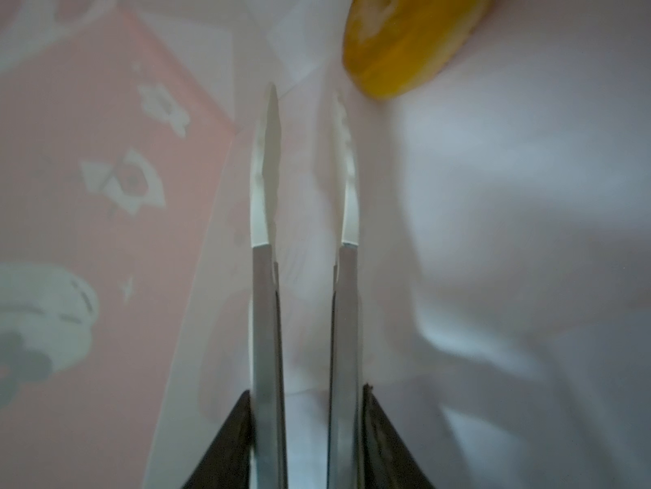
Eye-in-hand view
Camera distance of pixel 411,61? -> Approximately 14.8 cm
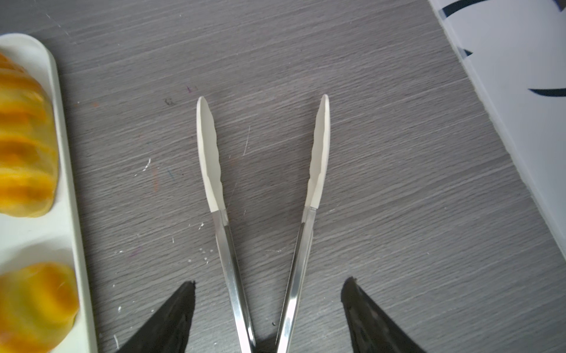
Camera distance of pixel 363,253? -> Approximately 17.1 cm
